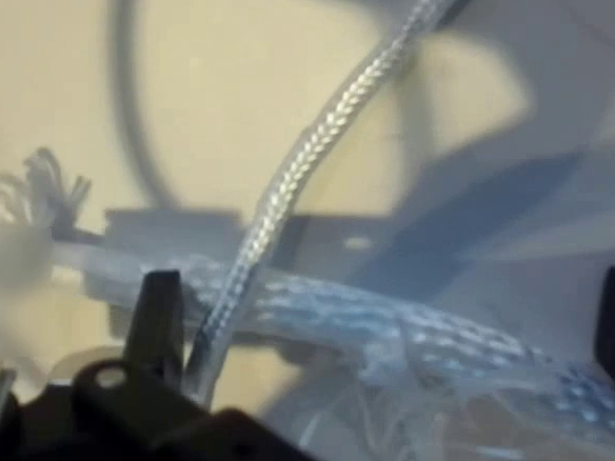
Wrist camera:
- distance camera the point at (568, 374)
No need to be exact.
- ~0.17 m.
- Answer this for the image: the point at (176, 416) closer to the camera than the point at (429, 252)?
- Yes.
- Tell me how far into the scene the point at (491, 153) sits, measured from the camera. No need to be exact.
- ~0.16 m.
